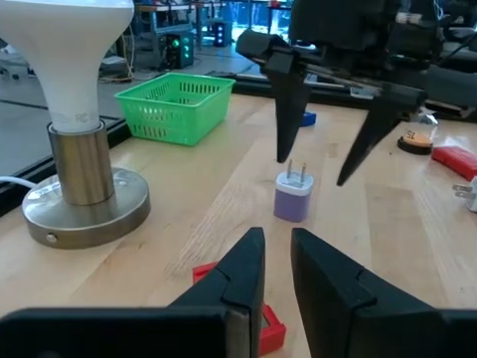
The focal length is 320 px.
Work out how far the red block at x=269, y=327 is from the small lilac plug at x=292, y=195. (Unit: inches) Round it. Reply in plain English. -> I'd say 5 inches.
the depth at the red block at x=269, y=327, in inches? Round it. Reply in plain English. -> Maybe 7 inches.
how wide would u say the small lilac plug at x=292, y=195 is
(Unit: inches) Round it. Reply in plain English. -> About 1 inch across.
